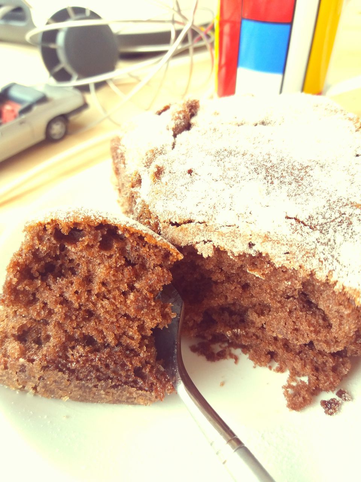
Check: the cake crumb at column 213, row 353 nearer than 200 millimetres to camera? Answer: yep
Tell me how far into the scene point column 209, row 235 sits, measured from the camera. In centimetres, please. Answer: about 11.1 centimetres
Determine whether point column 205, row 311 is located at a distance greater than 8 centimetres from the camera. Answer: yep
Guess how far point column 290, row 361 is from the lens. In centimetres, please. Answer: about 12.1 centimetres
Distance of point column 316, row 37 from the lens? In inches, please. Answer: about 5.9 inches
